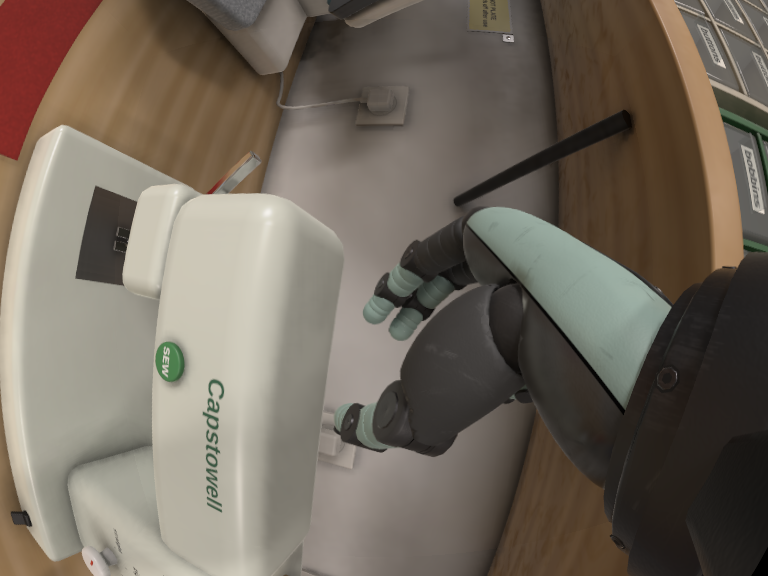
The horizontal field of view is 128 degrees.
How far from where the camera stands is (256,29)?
367 millimetres

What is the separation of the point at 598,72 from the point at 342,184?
40.4cm

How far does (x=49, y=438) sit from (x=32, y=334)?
0.301 ft

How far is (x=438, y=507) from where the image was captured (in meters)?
0.44

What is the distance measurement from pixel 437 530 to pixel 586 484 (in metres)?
0.33

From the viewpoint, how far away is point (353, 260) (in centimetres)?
51.4

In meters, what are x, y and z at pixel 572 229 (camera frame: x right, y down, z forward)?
(0.232, -0.072, 0.374)

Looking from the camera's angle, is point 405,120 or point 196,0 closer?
point 196,0

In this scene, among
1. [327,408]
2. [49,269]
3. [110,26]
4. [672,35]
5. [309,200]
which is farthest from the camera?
[309,200]

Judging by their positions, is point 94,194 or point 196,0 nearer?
point 94,194

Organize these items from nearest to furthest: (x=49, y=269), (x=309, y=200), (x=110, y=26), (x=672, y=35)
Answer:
(x=672, y=35) → (x=49, y=269) → (x=110, y=26) → (x=309, y=200)

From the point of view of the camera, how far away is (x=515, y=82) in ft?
1.59

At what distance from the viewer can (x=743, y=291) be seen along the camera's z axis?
0.03 meters

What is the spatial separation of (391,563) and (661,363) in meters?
0.61

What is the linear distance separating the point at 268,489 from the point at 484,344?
0.16m

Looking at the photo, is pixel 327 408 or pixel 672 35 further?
pixel 327 408

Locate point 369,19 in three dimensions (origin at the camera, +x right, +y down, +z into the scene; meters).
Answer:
(-0.016, -0.291, 0.292)

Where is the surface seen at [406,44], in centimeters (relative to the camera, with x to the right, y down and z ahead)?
(4.3, -46.5, 53.9)

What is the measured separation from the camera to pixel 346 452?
47.5cm

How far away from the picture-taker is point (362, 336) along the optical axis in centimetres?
49.8

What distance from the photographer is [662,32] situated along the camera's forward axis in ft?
0.41

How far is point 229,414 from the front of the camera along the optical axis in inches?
5.90

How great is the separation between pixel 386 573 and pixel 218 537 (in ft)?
1.54
